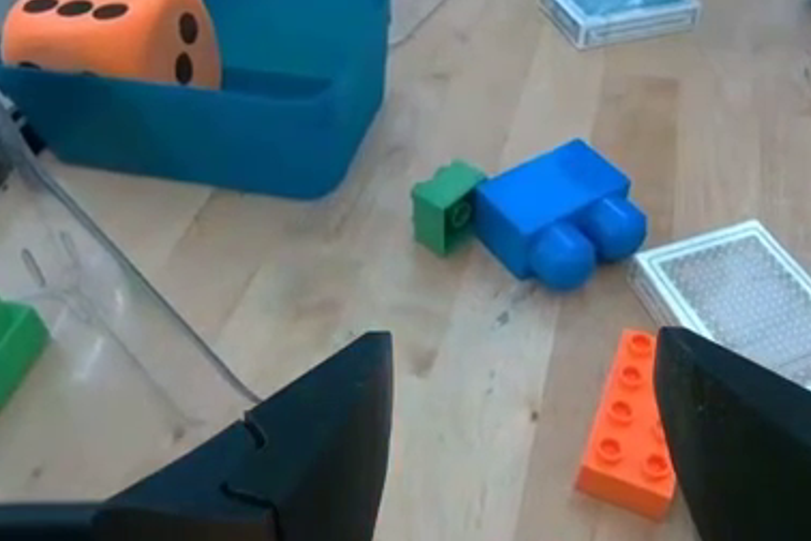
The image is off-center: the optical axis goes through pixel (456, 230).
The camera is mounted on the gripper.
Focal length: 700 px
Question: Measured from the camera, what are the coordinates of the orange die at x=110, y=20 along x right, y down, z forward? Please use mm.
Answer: (-165, -100, 329)

